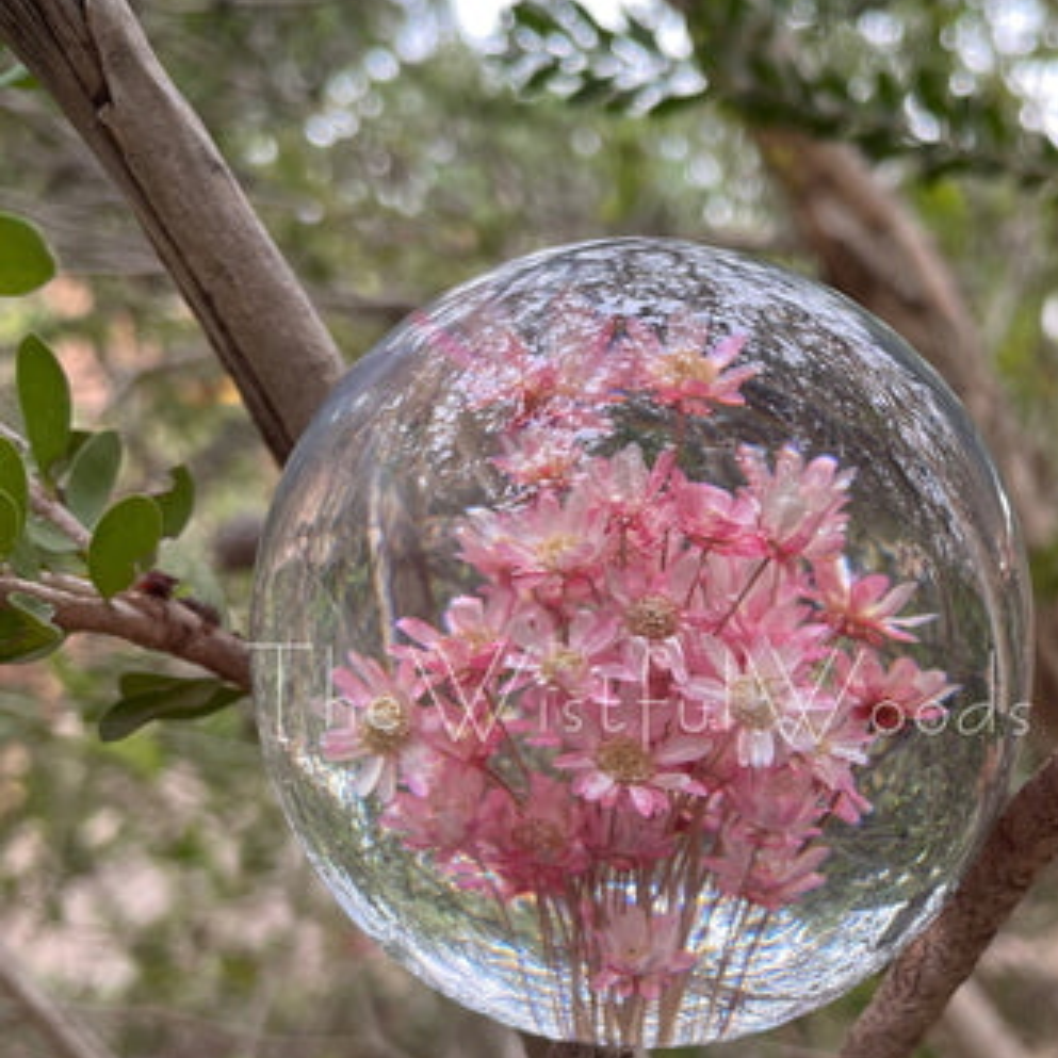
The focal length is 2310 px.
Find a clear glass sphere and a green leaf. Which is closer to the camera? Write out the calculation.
Clear glass sphere: pixel (637, 644), depth ≈ 21.3 cm
Green leaf: pixel (161, 701), depth ≈ 26.2 cm
Depths: 21.3 < 26.2
Closer to the camera: clear glass sphere
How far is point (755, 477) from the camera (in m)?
0.22
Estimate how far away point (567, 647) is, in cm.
21.4
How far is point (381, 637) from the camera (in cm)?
22.3
